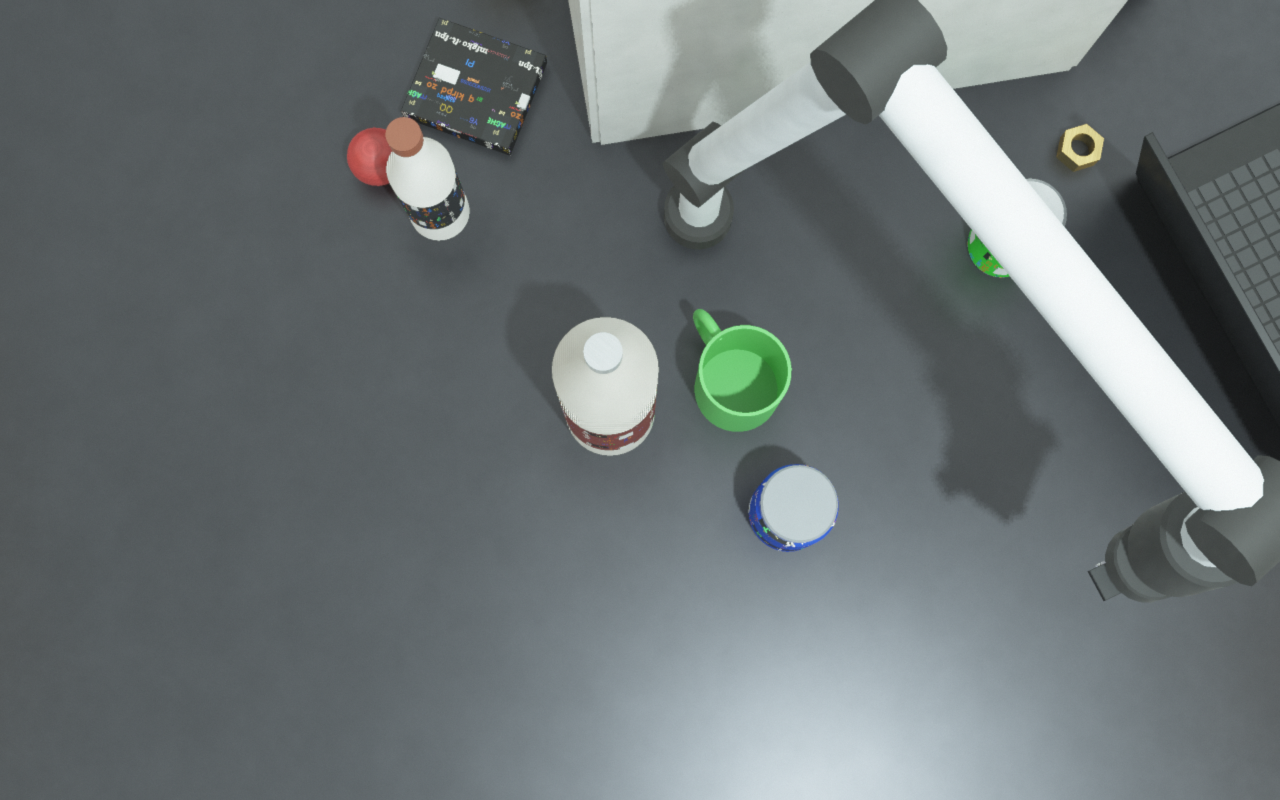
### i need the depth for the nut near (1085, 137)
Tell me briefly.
About 1.46 meters from the camera.

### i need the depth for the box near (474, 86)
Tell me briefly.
About 1.46 meters from the camera.

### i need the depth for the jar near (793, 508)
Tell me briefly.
About 1.30 meters from the camera.

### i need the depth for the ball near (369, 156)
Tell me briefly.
About 1.41 meters from the camera.

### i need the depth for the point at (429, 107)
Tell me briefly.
About 1.45 meters from the camera.

